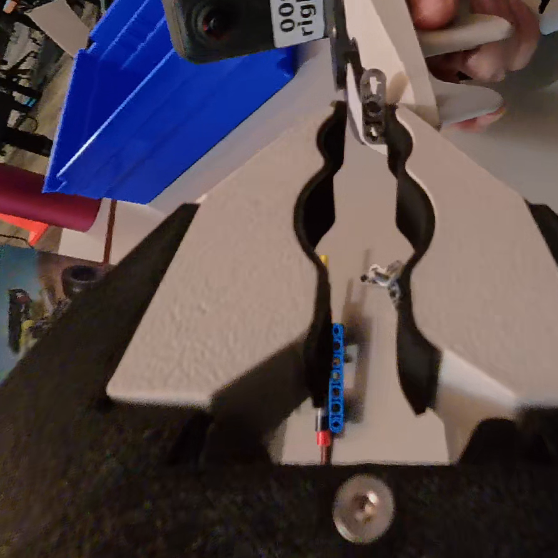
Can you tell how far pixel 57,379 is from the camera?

about 7.7 cm

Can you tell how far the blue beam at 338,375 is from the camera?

about 29.9 cm

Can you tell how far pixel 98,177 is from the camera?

about 54.5 cm

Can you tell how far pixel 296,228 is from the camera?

about 9.2 cm

